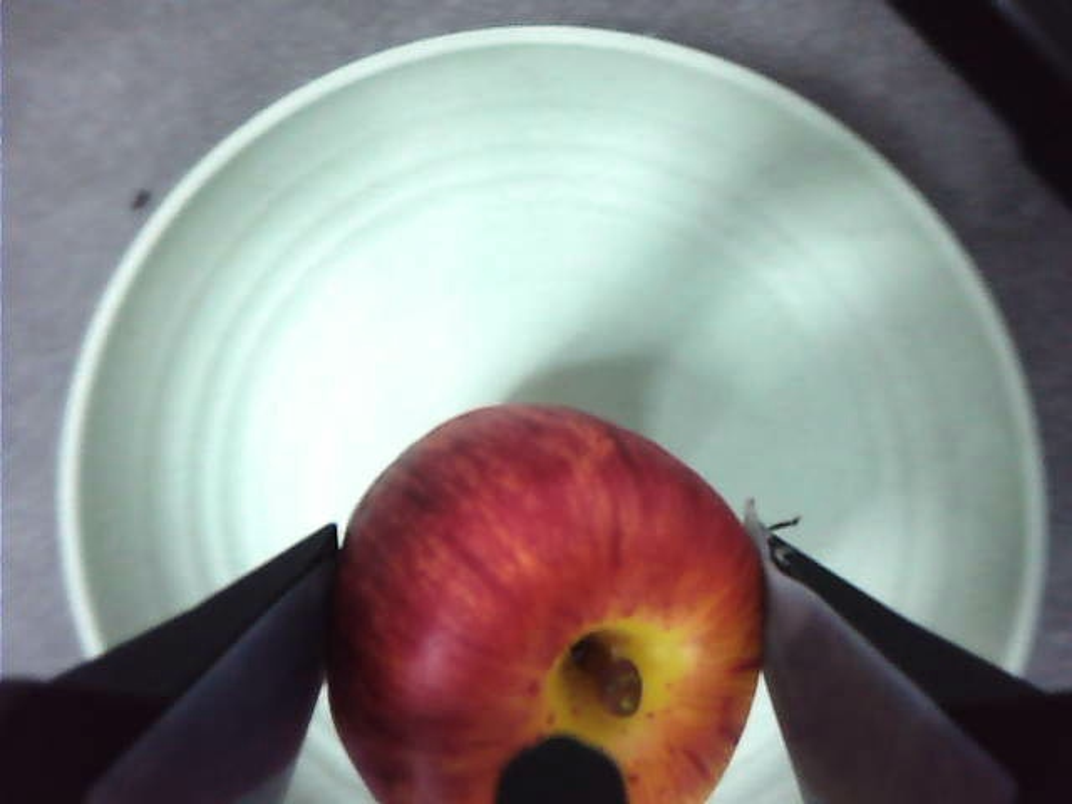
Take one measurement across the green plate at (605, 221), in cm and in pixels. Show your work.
True size ~ 18.6 cm
Opposite edges: (88, 334), (1011, 351)
Size in pixels = sqrt((1011 - 88)**2 + (351 - 334)**2) = 923 px
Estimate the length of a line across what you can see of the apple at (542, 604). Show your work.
True size ~ 6.5 cm
Opposite edges: (332, 604), (762, 604)
Size in pixels = 762 - 332 = 430 px
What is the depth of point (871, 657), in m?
0.090
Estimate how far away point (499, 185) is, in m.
0.175
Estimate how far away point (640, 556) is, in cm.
10.3
